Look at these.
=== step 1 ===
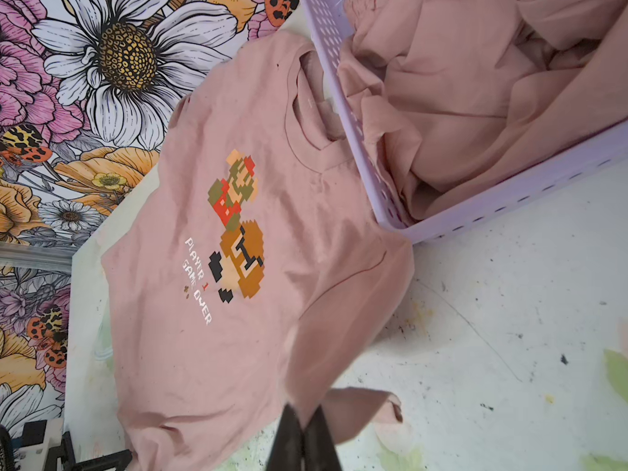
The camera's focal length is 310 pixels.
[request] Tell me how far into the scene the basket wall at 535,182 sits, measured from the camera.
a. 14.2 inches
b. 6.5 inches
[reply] b
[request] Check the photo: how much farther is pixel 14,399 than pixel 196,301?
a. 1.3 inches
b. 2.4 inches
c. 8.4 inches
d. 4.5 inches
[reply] c
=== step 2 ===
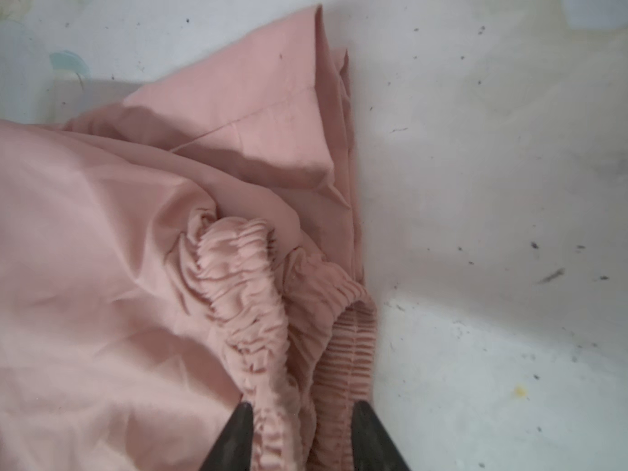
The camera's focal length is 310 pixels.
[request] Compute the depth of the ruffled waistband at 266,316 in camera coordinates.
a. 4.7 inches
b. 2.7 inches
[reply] a
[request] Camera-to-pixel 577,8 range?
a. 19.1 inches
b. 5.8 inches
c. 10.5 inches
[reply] b
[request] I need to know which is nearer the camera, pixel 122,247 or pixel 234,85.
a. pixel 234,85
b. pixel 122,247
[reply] b
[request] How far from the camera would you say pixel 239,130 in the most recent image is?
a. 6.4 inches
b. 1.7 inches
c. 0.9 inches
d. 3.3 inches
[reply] a
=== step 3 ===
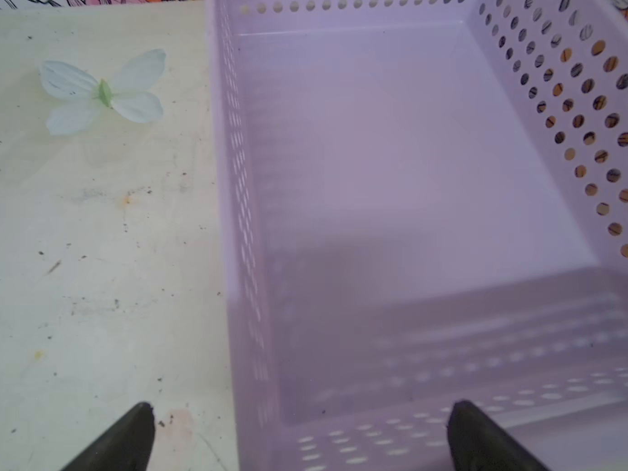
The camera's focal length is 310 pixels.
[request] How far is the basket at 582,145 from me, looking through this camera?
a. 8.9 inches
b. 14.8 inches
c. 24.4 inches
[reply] a
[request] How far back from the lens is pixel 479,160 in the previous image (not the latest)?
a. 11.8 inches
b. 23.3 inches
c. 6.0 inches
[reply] c
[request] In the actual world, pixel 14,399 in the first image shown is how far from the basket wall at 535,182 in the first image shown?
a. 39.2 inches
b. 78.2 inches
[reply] a
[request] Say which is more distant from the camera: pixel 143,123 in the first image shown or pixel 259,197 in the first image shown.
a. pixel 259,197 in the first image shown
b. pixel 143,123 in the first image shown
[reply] b
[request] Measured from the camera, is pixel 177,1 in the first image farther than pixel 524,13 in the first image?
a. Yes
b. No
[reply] a
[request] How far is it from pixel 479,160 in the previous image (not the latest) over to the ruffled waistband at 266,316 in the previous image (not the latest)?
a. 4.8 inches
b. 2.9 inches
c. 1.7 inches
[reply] a
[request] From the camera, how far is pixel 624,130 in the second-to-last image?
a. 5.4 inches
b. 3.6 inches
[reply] a
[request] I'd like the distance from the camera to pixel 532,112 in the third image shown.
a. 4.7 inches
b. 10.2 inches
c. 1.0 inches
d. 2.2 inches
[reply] b
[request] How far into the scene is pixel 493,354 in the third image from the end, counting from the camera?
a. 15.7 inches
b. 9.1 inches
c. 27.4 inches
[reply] b
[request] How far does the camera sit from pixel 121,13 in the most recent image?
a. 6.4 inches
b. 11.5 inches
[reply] b
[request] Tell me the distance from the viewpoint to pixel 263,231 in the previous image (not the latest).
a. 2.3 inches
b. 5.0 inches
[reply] b
